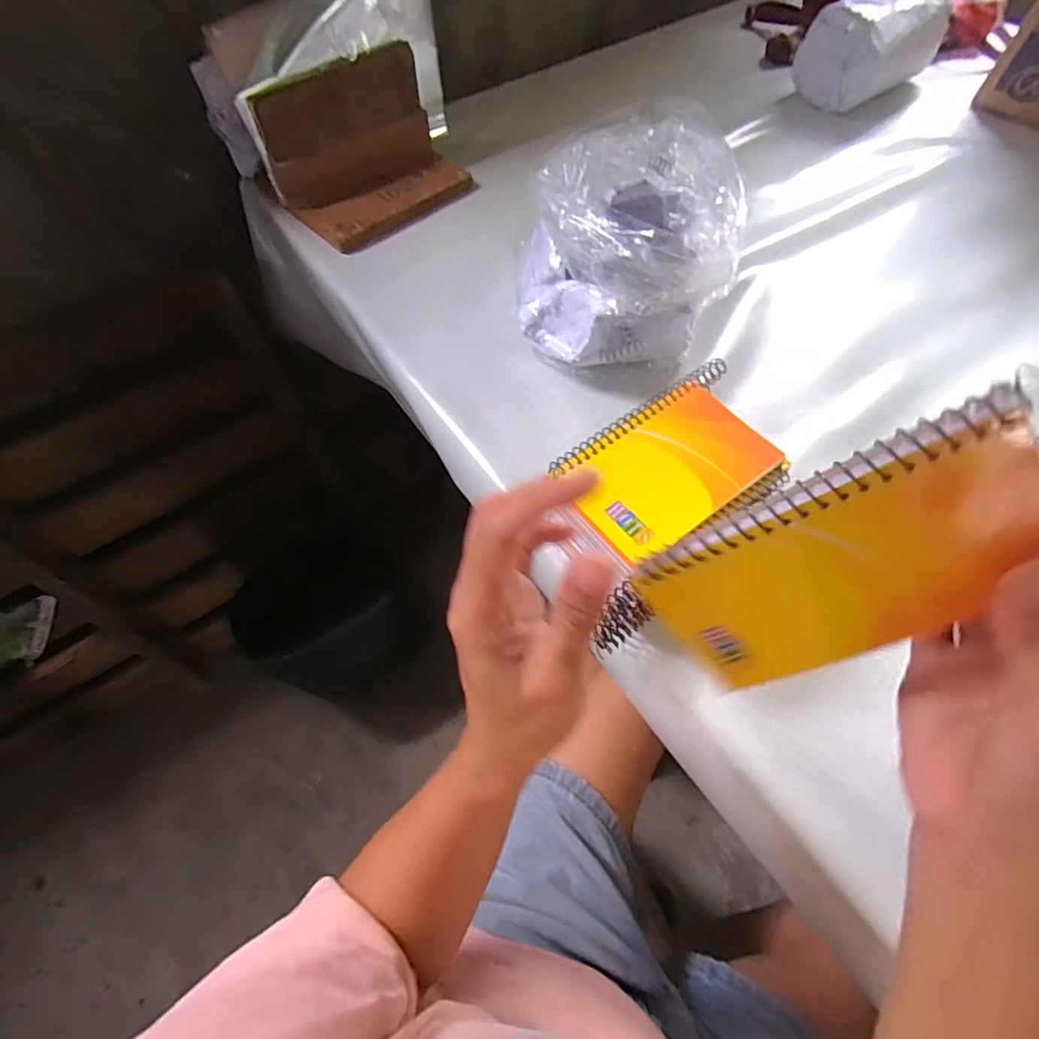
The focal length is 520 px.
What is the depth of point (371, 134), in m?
0.559
